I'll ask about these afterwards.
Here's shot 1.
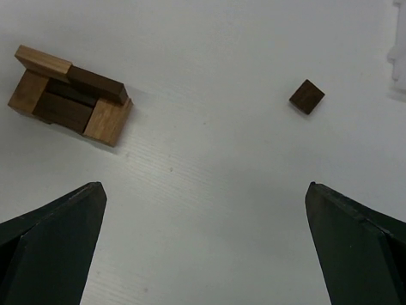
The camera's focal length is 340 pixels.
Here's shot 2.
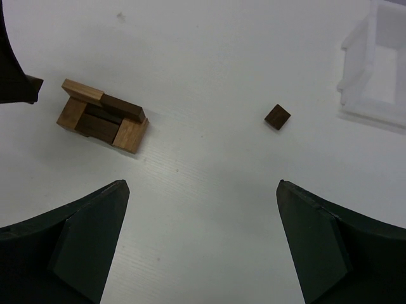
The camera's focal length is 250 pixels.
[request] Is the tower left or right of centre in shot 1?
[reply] left
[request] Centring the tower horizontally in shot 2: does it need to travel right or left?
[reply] right
